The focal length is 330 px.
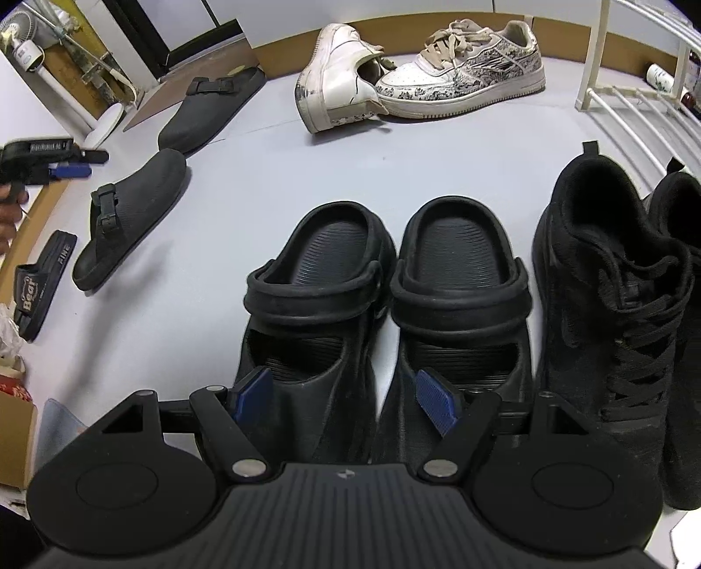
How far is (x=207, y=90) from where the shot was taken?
19.83 inches

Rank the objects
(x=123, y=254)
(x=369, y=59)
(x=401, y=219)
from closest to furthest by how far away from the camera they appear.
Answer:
(x=401, y=219) < (x=369, y=59) < (x=123, y=254)

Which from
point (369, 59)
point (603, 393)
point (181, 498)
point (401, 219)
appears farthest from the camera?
point (369, 59)

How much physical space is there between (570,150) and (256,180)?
1.408 feet

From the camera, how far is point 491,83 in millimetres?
355

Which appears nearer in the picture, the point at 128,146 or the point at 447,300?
the point at 447,300

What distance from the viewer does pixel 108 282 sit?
1.435 feet

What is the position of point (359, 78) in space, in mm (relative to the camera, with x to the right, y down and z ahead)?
(16, -285, 358)

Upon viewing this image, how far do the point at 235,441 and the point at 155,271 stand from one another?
16.82 inches

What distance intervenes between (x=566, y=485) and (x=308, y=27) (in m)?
0.715

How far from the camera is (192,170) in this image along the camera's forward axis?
500mm

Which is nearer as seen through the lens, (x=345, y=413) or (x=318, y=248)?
(x=345, y=413)

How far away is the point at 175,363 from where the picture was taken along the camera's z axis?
32.7 cm

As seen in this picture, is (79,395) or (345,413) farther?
(79,395)

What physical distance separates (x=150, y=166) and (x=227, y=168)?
0.464ft

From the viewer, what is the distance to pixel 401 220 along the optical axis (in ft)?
1.082

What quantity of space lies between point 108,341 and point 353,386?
0.392m

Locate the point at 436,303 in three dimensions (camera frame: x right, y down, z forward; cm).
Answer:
(4.5, 0.4, 16.0)

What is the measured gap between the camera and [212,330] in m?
0.333

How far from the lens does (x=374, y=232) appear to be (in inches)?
9.95

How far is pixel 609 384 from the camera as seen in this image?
14.5 cm

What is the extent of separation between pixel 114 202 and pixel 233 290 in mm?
285

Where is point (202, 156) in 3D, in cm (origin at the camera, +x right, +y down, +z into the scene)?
(-26.3, -25.5, 51.3)
